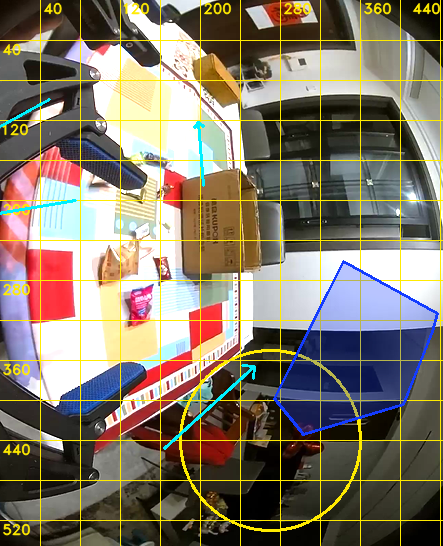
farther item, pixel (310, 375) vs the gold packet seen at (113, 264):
Pixel (310, 375)
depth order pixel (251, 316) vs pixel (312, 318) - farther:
Pixel (312, 318)
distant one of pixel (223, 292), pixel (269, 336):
Pixel (269, 336)
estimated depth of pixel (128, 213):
36.0 centimetres
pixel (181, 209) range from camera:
50.2 centimetres
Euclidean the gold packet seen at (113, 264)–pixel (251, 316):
75.0 centimetres
